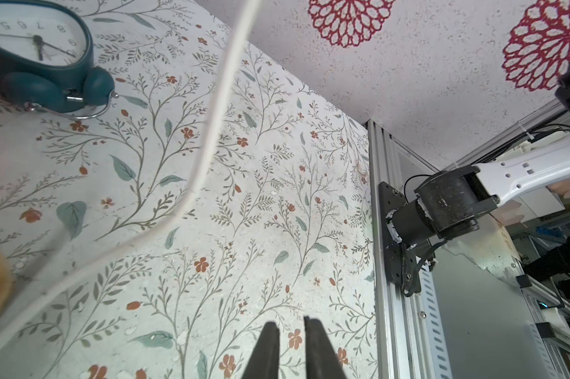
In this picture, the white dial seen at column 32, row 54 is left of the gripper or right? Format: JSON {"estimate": "left"}
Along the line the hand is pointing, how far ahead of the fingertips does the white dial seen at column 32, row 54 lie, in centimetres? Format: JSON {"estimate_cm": 16.8}
